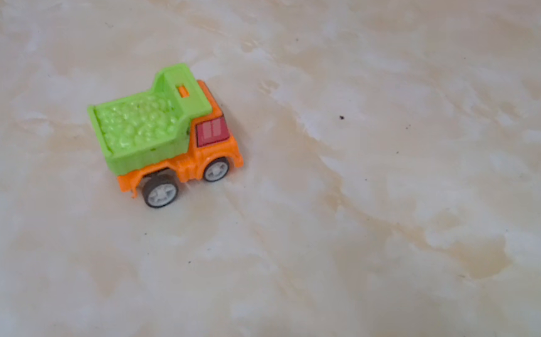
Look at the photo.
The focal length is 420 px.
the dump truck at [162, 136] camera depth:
139 mm
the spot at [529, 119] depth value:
192 mm
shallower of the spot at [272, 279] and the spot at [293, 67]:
The spot at [272, 279]
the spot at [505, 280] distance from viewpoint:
145 mm
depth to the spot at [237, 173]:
165 mm
